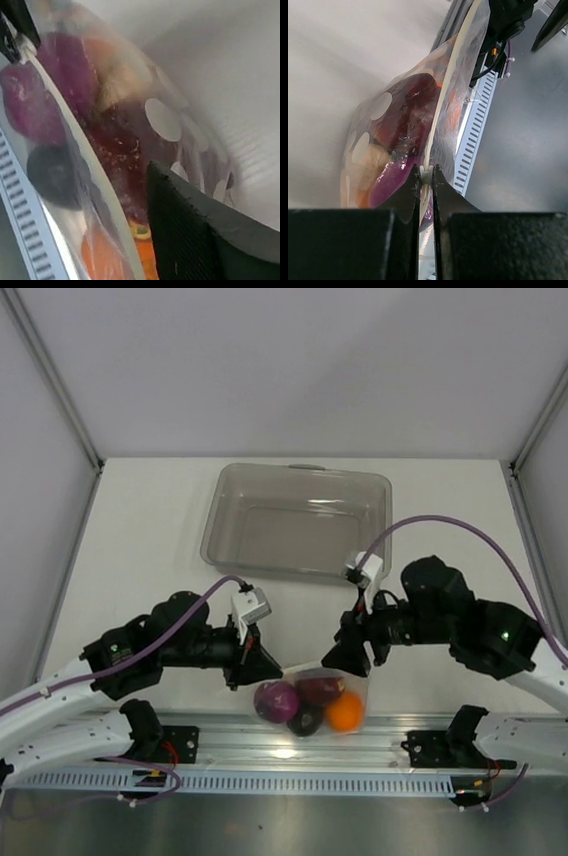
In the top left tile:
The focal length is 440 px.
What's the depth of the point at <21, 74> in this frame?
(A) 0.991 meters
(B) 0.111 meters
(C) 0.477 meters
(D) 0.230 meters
D
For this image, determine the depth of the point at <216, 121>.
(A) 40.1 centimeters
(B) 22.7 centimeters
A
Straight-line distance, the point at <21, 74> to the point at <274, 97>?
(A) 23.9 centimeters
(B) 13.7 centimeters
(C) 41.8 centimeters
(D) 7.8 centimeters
A
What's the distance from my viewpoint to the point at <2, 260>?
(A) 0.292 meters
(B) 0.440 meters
B
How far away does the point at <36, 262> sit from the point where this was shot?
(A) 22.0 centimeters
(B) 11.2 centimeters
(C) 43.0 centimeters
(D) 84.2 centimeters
C
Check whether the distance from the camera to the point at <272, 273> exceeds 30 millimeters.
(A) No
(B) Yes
B
